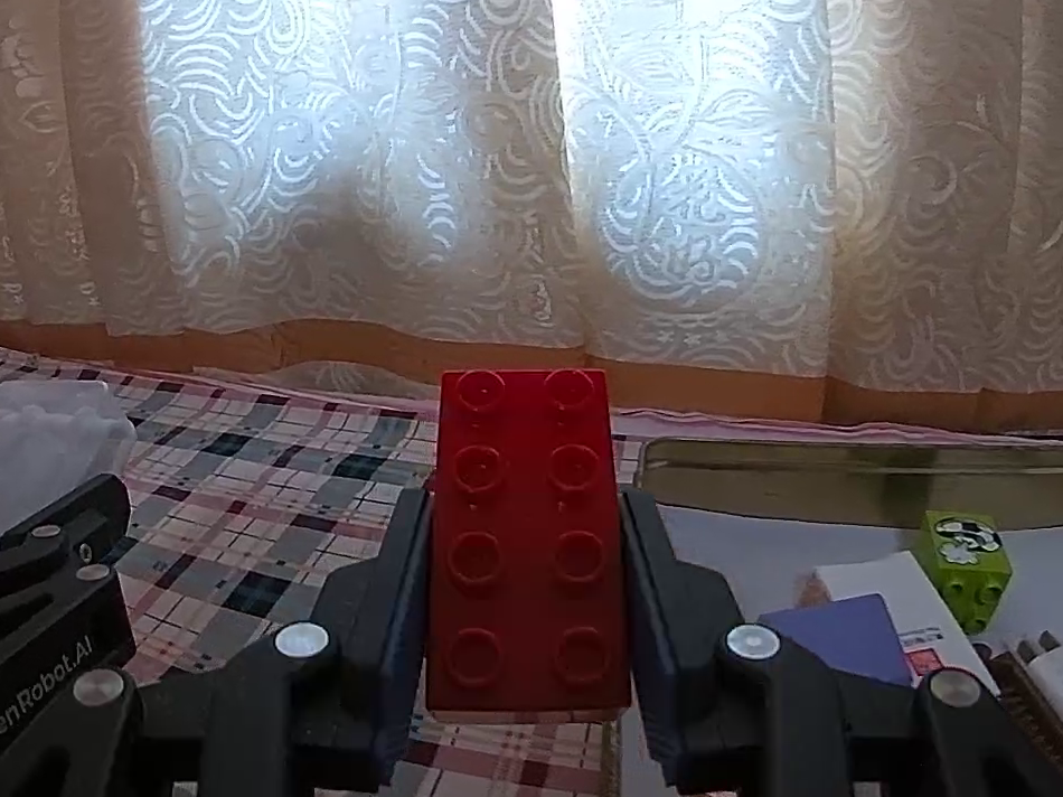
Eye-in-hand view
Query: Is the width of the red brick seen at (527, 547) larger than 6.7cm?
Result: no
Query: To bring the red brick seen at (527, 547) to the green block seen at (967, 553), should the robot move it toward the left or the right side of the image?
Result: right
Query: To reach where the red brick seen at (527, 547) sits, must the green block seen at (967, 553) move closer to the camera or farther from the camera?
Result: closer
